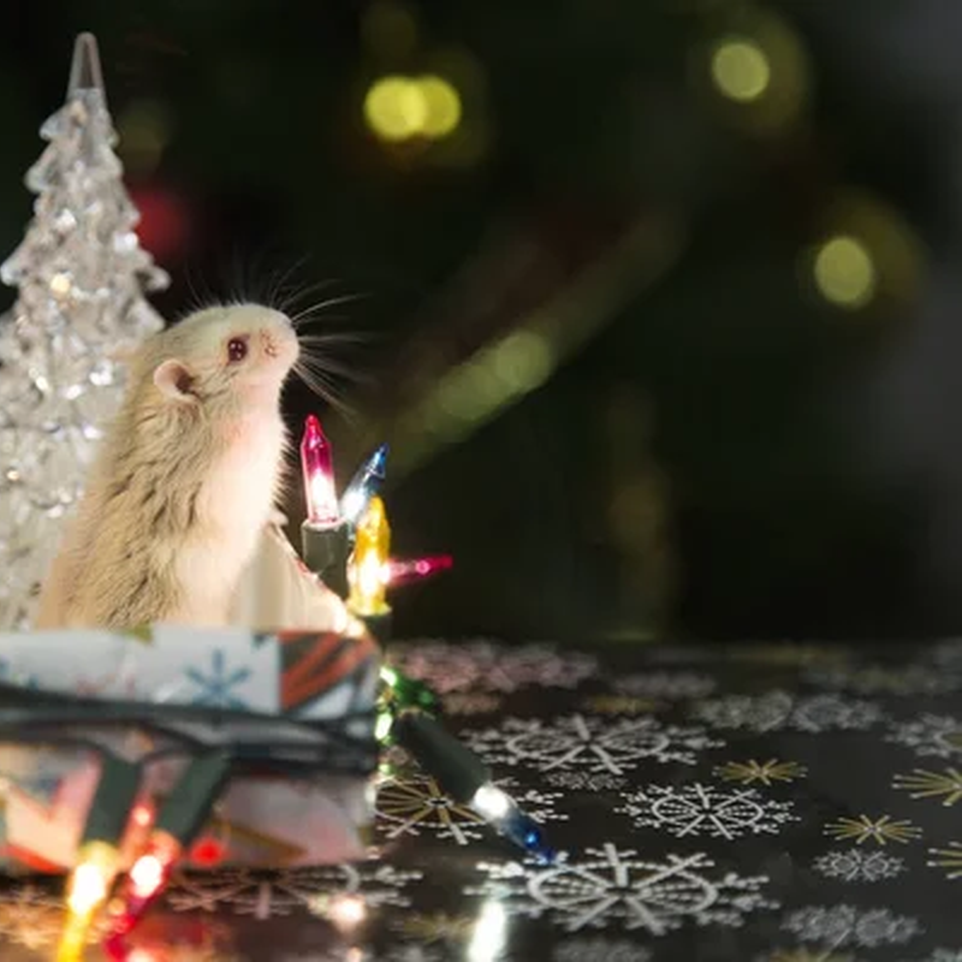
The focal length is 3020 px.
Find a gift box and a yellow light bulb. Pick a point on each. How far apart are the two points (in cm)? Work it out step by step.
Gift box: at (152, 669), depth ≈ 43.9 cm
Yellow light bulb: at (369, 561), depth ≈ 46.3 cm
Offset in the image plane ≈ 3.6 cm
Depth offset = 46.3 − 43.9 = 2.4 cm
Total distance = √(offset in the image plane² + depth offset²) = √(3.6² + 2.4²) = 4.3 cm
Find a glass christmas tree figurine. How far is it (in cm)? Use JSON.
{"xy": [56, 357], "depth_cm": 54.0}
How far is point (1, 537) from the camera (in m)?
0.535
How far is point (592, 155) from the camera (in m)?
0.796
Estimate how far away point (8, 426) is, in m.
0.544
